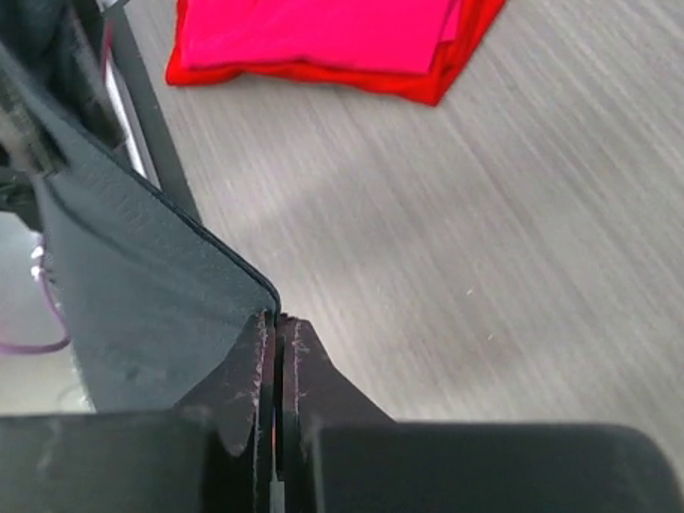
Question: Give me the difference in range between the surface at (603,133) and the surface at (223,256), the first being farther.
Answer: approximately 27.3 cm

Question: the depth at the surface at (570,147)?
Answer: approximately 41.6 cm

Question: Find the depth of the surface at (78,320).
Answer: approximately 17.6 cm

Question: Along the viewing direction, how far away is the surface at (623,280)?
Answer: approximately 38.4 cm

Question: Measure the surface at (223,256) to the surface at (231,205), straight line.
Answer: approximately 38.3 cm

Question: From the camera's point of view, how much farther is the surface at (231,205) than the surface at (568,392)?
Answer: approximately 13.2 cm

